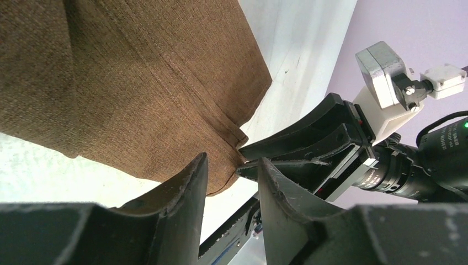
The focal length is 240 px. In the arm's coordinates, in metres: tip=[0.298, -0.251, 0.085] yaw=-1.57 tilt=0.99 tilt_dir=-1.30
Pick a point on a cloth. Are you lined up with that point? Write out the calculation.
Cloth: pixel (135, 79)
Where the gripper would land, going straight down: (161, 127)
Offset right in the picture ≈ -0.011 m
Offset up in the picture ≈ 0.044 m
Picture right, in the arm's axes = (cos(yaw), sin(yaw)) = (cos(-1.57), sin(-1.57)) = (0.001, -1.000)
Picture up, in the arm's axes = (-sin(yaw), cos(yaw)) = (1.000, 0.001)
Move = offset right × picture right + offset up × picture up = -0.011 × (0.001, -1.000) + 0.044 × (1.000, 0.001) = (0.044, 0.011) m
New position = tip + move = (0.298, -0.251) + (0.044, 0.011) = (0.342, -0.240) m
Length of the move = √(0.044² + 0.011²) = 0.045 m
Lined up (within 0.02 m)? 0.045 ≥ 0.02, so no
